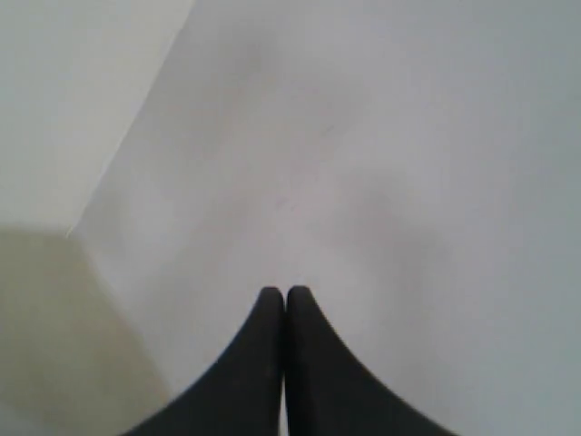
Input: is pixel 129,294 nearer to camera compared to pixel 427,322
(yes/no)
Output: No.
Input: is pixel 429,348 nearer to camera compared to pixel 336,347
(yes/no)
Output: No.
Input: is pixel 279,161 nearer to camera compared to pixel 429,243
(yes/no)
Output: No.
Input: How far does the camera sit from pixel 382,156 (mm)?
Output: About 546 millimeters.
